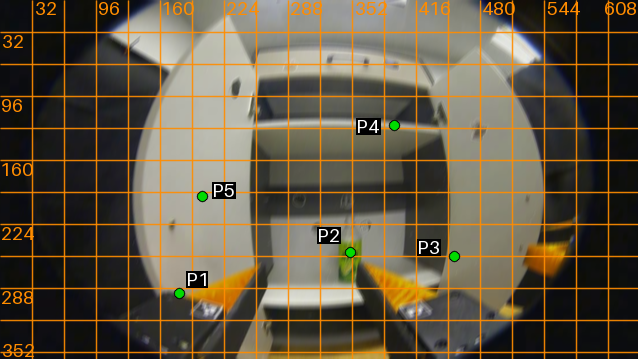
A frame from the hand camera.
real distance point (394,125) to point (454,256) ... 0.397 metres.
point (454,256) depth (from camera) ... 0.328 metres.
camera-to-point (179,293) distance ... 0.101 metres.
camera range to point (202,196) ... 0.180 metres.
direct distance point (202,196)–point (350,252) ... 0.375 metres.
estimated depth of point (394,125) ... 0.391 metres.
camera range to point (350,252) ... 0.426 metres.
